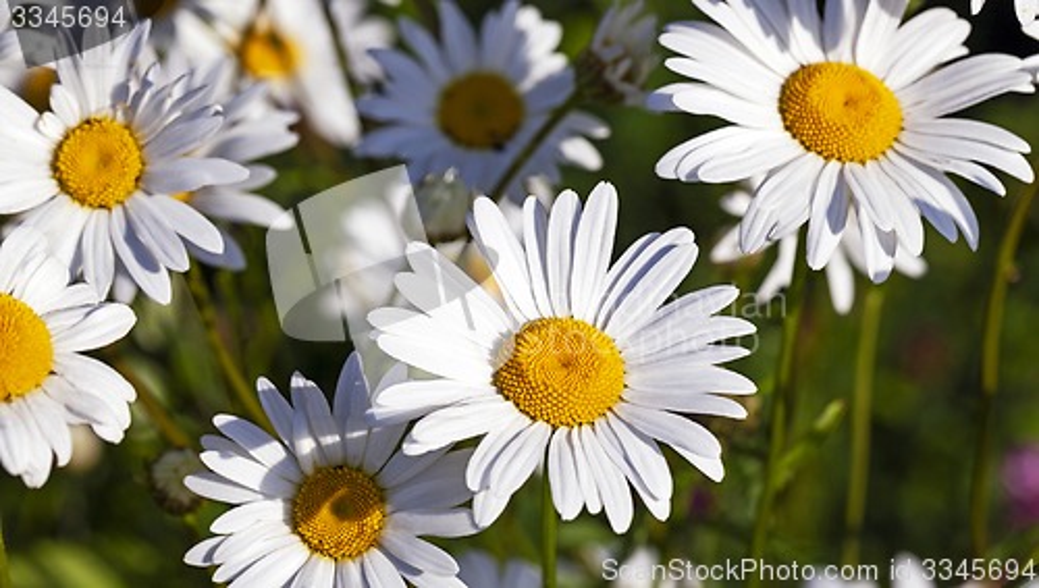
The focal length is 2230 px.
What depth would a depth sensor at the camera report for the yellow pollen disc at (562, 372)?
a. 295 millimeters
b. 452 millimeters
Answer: a
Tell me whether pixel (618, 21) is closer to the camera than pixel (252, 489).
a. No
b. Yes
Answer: a
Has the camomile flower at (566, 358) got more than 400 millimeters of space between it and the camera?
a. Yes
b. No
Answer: b
